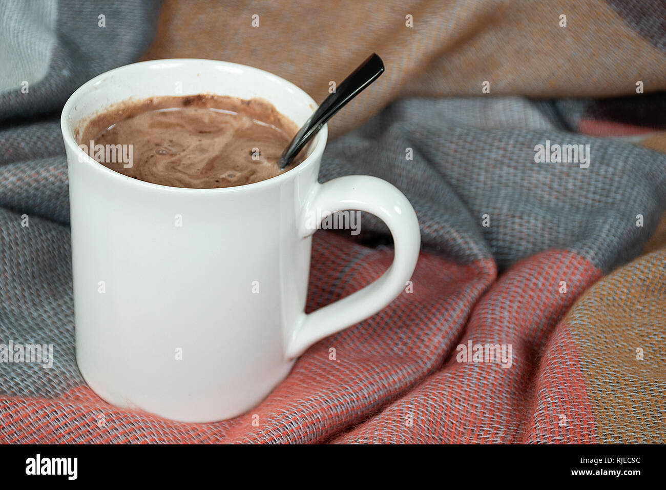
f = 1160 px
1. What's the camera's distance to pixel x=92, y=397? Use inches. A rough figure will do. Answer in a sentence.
Pixel x=92, y=397 has a depth from the camera of 16 in.
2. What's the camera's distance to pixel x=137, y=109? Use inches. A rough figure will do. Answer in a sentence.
Pixel x=137, y=109 has a depth from the camera of 16 in.
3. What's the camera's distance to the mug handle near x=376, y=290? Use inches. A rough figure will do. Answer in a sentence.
The mug handle near x=376, y=290 has a depth from the camera of 15 in.
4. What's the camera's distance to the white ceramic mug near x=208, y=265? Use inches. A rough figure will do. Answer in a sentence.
The white ceramic mug near x=208, y=265 has a depth from the camera of 14 in.
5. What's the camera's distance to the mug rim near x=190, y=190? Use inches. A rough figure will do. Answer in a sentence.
The mug rim near x=190, y=190 has a depth from the camera of 13 in.
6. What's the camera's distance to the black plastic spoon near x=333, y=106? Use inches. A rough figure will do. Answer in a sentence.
The black plastic spoon near x=333, y=106 has a depth from the camera of 14 in.
